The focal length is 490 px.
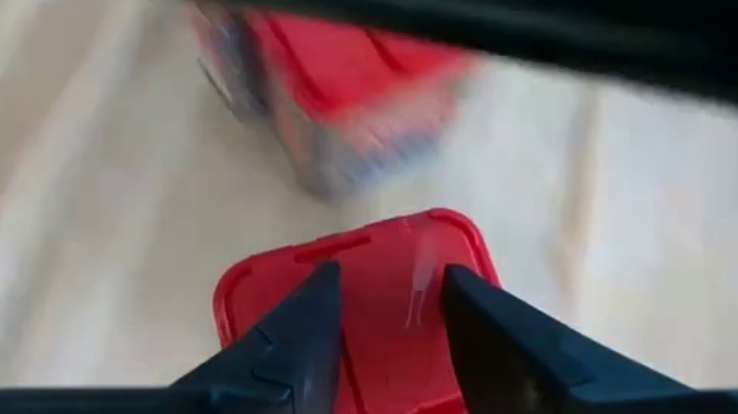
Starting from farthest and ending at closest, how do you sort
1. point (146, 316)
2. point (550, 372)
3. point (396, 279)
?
point (146, 316), point (396, 279), point (550, 372)

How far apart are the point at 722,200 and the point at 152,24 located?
0.813ft

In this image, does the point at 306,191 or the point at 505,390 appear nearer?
the point at 505,390

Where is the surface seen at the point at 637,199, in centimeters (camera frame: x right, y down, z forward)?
(10.8, -0.3, 20.2)

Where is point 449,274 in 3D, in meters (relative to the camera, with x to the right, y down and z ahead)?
(0.017, 0.014, 0.103)

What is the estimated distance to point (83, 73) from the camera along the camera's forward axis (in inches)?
7.64

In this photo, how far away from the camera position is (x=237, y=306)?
9.9 centimetres

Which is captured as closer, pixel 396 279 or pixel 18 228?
pixel 396 279

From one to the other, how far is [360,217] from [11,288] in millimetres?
130

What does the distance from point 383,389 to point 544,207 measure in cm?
12.4

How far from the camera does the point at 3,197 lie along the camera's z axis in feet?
0.583

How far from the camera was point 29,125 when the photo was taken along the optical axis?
0.610ft

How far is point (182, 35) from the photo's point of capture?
0.203 m

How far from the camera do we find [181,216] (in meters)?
0.182

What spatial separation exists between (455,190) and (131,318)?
13.0 cm

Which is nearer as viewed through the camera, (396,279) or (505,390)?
(505,390)

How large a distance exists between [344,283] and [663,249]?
0.153 m

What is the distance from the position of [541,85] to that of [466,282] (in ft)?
0.474

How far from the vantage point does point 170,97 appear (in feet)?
0.639

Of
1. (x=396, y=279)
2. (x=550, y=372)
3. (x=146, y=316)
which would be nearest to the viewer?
(x=550, y=372)

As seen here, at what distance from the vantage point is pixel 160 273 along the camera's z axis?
0.176 metres

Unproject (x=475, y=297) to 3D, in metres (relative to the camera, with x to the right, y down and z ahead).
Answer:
(0.019, 0.016, 0.089)

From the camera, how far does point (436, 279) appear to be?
0.107 m
